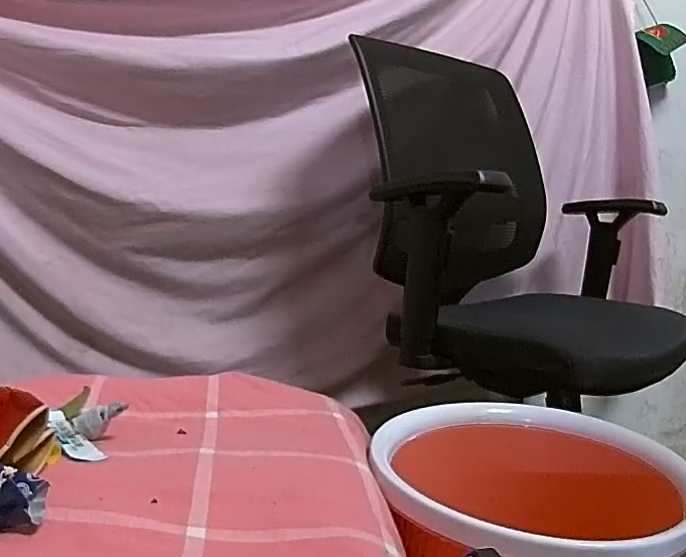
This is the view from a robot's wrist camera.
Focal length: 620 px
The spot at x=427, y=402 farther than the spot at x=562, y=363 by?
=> 0.61 metres
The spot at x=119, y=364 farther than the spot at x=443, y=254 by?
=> 0.31 metres
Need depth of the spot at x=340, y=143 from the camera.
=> 1.26 metres
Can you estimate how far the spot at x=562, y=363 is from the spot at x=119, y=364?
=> 0.86 metres
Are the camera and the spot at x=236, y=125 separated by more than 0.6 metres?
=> Yes
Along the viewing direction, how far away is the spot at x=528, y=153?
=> 1.25 metres
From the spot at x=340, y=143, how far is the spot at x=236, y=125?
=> 0.22 metres
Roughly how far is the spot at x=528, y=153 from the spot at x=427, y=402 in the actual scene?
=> 0.58 metres
